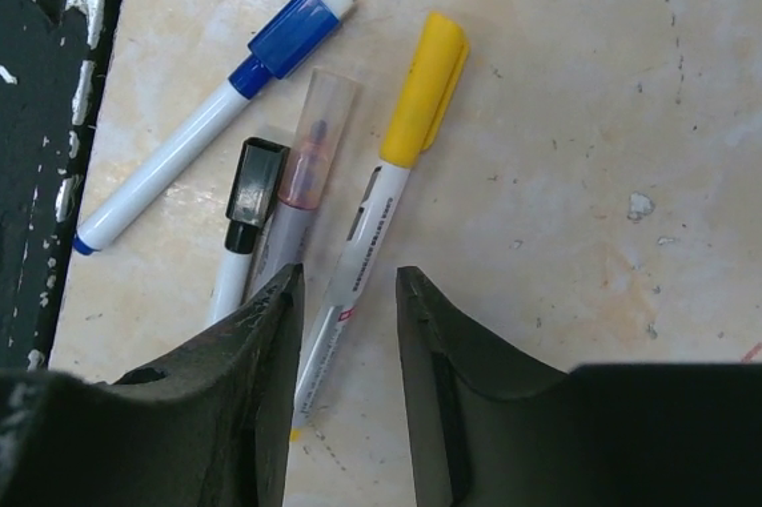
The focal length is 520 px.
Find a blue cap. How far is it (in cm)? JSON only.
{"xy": [299, 29], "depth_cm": 13.7}
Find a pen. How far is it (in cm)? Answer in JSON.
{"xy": [321, 4], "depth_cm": 13.5}
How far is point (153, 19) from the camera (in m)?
0.147
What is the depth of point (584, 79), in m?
0.151
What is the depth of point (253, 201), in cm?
14.9
